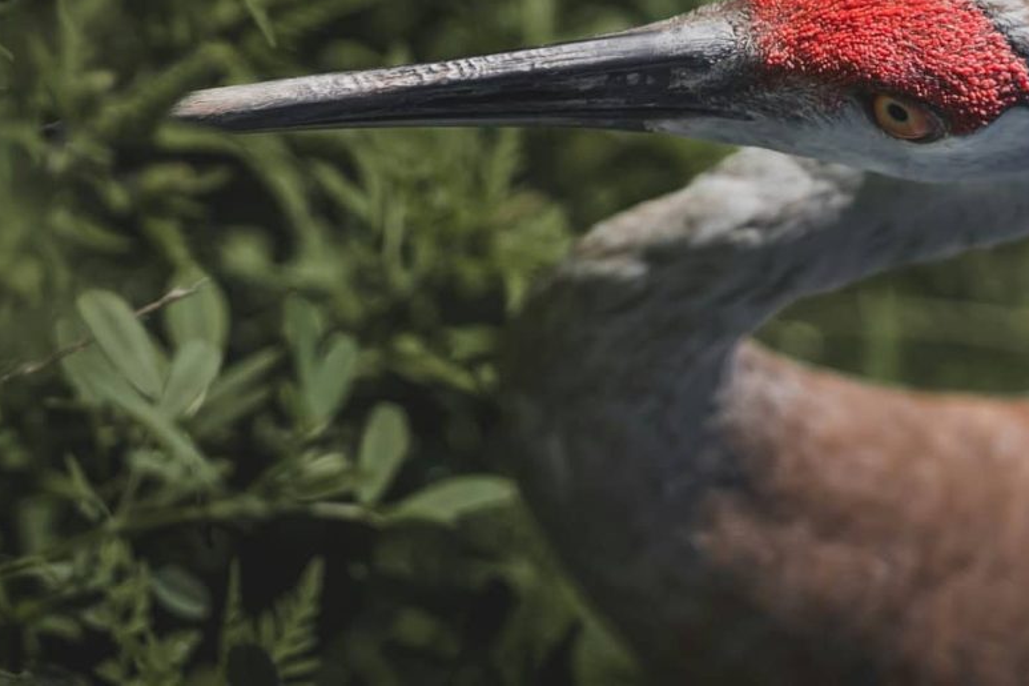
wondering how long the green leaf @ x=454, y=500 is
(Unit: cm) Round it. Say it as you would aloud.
three centimetres

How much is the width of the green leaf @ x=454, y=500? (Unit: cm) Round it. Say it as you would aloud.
one centimetre

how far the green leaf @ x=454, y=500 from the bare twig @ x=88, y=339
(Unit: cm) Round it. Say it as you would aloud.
eleven centimetres

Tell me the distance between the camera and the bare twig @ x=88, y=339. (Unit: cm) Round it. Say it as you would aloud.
fifty-one centimetres

